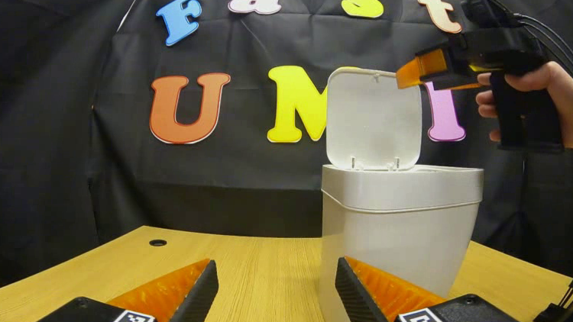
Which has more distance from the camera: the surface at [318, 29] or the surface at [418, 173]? The surface at [318, 29]
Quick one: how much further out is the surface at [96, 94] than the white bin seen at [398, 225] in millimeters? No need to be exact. Around 492 millimeters
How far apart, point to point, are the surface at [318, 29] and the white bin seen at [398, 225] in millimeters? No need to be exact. Around 837 millimeters
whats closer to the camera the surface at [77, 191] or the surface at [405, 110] The surface at [405, 110]
